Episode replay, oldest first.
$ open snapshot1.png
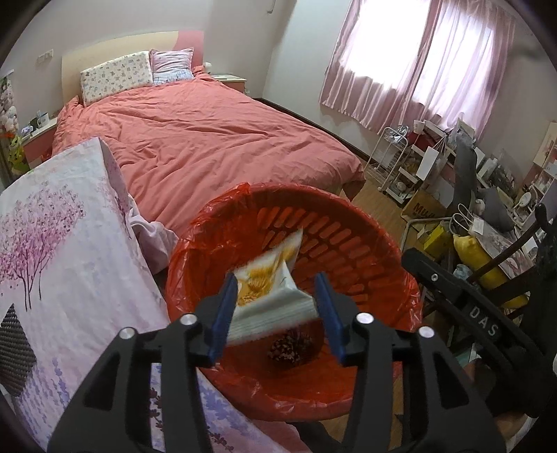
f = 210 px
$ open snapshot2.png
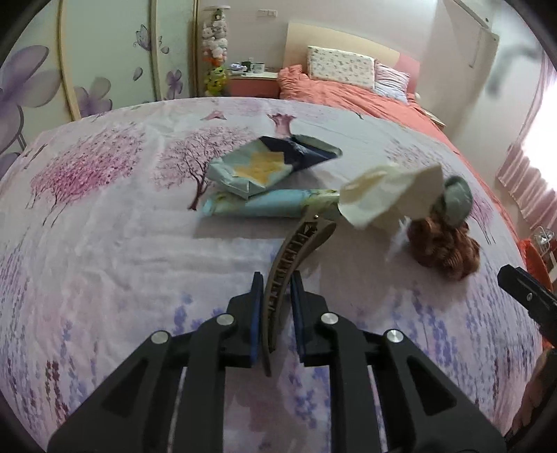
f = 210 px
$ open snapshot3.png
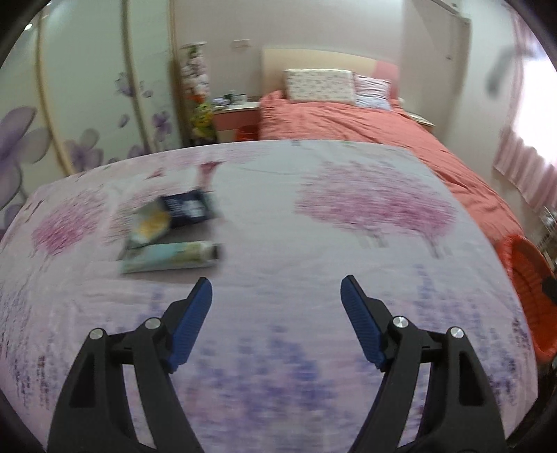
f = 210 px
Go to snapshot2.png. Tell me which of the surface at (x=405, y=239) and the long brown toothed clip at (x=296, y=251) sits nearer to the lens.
the long brown toothed clip at (x=296, y=251)

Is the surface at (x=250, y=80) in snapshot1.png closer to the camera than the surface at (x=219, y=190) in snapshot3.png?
no

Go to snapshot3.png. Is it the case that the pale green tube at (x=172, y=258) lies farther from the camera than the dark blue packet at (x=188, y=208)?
no

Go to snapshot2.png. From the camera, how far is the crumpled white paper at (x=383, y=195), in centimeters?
13.5 centimetres

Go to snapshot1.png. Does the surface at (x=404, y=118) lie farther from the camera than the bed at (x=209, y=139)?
yes

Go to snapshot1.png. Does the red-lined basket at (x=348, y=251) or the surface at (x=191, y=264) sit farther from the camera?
the red-lined basket at (x=348, y=251)

